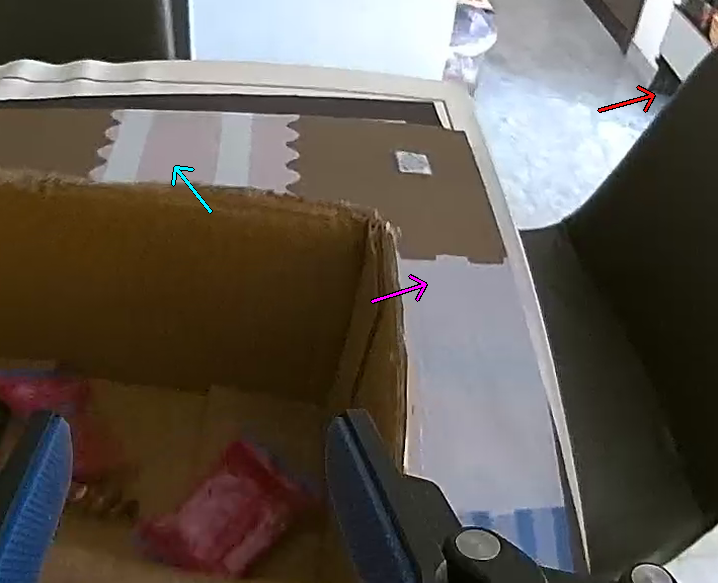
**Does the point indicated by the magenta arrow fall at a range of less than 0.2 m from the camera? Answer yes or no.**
No

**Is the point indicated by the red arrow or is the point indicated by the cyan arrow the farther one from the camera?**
point indicated by the red arrow

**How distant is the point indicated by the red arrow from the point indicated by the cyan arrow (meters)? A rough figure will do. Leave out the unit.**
2.44

